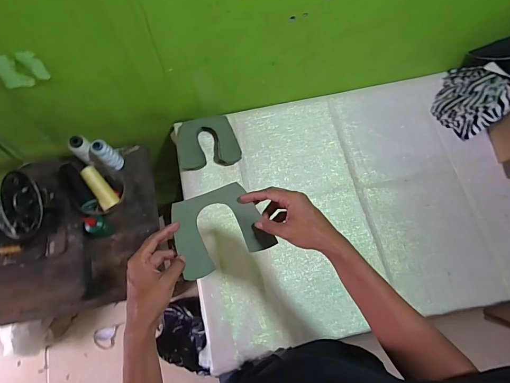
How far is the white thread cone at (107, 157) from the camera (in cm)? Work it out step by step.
Edge pixels: (90, 143), (123, 166)
Real size ~ 10.1 cm
Apparent size = sqrt((123 - 90)**2 + (166 - 143)**2) = 40 px
Focal length ~ 320 px
Distance = focal length * real size / apparent size = 320 * 10.1 / 40 = 80.8 cm
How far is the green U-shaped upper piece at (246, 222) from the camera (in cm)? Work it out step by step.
Edge pixels: (174, 246), (258, 209)
Real size ~ 14.8 cm
Apparent size = sqrt((258 - 174)**2 + (246 - 209)**2) = 92 px
Distance = focal length * real size / apparent size = 320 * 14.8 / 92 = 51.5 cm
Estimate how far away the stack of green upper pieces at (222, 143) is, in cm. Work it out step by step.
Edge pixels: (176, 149), (236, 138)
Real size ~ 16.0 cm
Apparent size = sqrt((236 - 176)**2 + (149 - 138)**2) = 61 px
Distance = focal length * real size / apparent size = 320 * 16.0 / 61 = 83.9 cm
